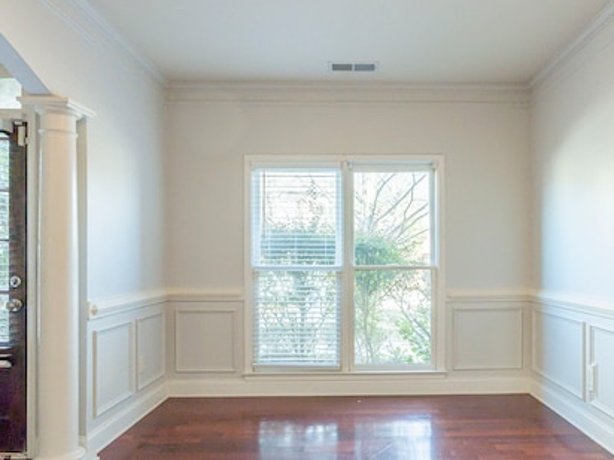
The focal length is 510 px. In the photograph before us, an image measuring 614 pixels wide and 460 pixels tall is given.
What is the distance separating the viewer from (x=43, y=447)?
2.99 meters

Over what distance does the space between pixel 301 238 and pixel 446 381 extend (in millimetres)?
1817

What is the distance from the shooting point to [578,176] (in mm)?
3524

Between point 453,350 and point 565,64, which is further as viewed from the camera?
point 453,350

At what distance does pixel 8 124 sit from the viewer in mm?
3235

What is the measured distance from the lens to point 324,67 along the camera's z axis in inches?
164

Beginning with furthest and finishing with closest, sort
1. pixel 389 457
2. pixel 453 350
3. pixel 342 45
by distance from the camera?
pixel 453 350
pixel 342 45
pixel 389 457

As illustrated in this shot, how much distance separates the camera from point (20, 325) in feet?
10.6

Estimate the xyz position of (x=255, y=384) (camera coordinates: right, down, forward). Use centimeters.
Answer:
(-44, 137, 453)

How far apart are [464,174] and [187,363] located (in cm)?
298

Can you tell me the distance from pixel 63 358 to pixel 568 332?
339 cm

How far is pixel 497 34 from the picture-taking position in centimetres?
351

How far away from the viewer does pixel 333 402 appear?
422 cm

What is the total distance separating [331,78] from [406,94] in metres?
0.68

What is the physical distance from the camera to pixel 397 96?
4.51m

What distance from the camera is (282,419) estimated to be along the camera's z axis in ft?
12.6

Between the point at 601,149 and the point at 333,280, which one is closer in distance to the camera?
the point at 601,149

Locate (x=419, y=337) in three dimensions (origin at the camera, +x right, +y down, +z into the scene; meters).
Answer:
(1.02, 0.97, 4.48)

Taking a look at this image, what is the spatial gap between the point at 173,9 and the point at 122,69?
79cm

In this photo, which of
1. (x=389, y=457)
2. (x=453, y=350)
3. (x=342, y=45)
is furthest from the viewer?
(x=453, y=350)

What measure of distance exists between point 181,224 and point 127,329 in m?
1.14

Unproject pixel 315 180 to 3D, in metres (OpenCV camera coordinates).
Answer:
(0.09, -0.43, 4.61)

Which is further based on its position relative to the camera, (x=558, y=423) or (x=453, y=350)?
(x=453, y=350)
